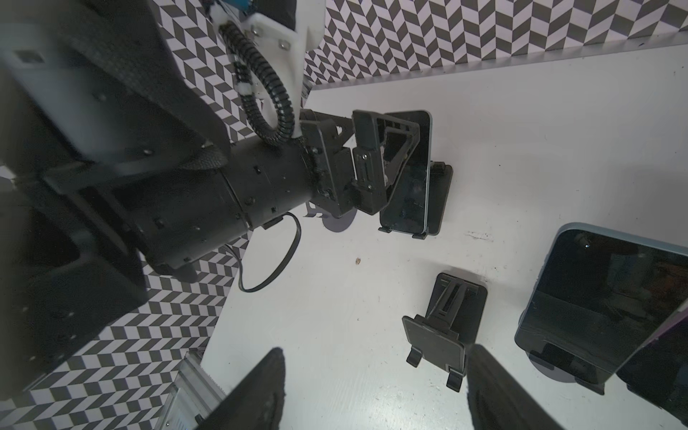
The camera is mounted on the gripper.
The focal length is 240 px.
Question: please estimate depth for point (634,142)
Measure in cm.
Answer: 29.7

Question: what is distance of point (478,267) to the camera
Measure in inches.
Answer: 13.3

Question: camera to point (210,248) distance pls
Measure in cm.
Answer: 15.3

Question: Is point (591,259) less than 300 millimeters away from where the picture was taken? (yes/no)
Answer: yes

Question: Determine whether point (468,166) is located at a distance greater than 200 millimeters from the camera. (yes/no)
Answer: yes

